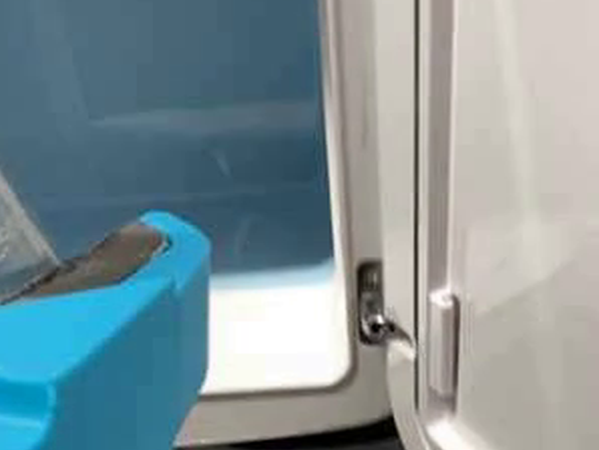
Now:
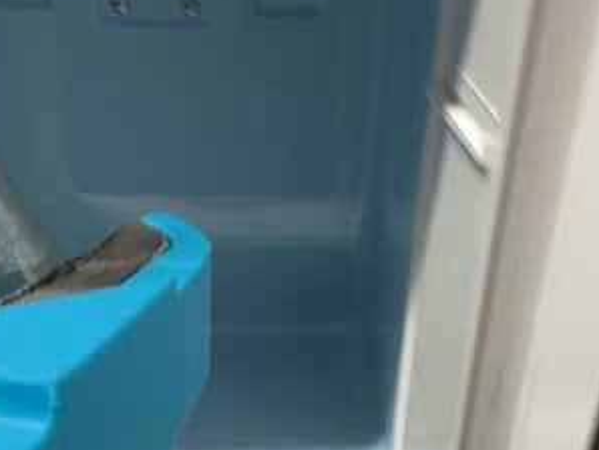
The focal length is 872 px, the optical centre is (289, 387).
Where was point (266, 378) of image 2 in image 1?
[241, 227]
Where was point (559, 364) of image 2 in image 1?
[390, 83]
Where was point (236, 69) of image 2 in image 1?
out of view
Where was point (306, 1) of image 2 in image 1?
out of view
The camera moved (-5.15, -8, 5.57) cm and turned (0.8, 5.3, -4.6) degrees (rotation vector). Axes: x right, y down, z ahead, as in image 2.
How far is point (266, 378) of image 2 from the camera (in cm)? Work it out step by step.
Same point in image 1: (241, 227)
Lens distortion: small
Corrected for the turn = (241, 227) rotated by (-0.8, -5.3, 4.6) degrees = (172, 232)
Shift in y = 232 - 378 = -146 px
Pixels from centre = 232 - 387 = -155 px
Depth = (focal length × move down - pixels from centre × move ahead) / shift = (872 × (-8) - (-155) × 5.57) / (-146) = (-6976 - (-863.35)) / (-146) = -6112.65 / (-146) = 41.9 cm
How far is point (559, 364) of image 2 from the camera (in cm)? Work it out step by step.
Same point in image 1: (390, 83)
Lens distortion: small
Corrected for the turn = (390, 83) rotated by (-0.8, -5.3, 4.6) degrees = (332, 105)
Shift in y = 105 - 364 = -259 px
Pixels from centre = 105 - 387 = -282 px
Depth = (focal length × move down - pixels from centre × move ahead) / shift = (872 × (-8) - (-282) × 5.57) / (-259) = (-6976 - (-1570.74)) / (-259) = -5405.26 / (-259) = 20.9 cm
